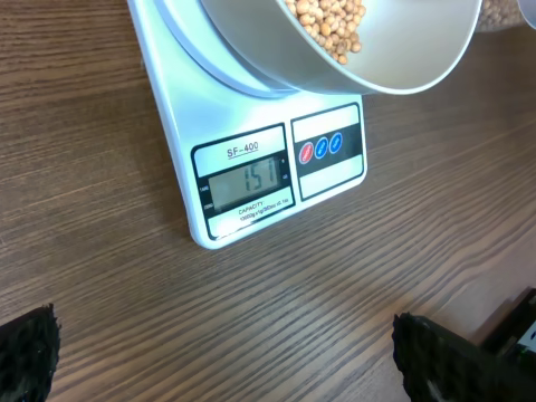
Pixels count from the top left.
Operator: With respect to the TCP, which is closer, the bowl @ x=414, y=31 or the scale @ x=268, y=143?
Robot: The scale is nearer.
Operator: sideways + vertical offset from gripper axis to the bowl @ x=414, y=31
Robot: It's 0.101 m right and 0.069 m up.
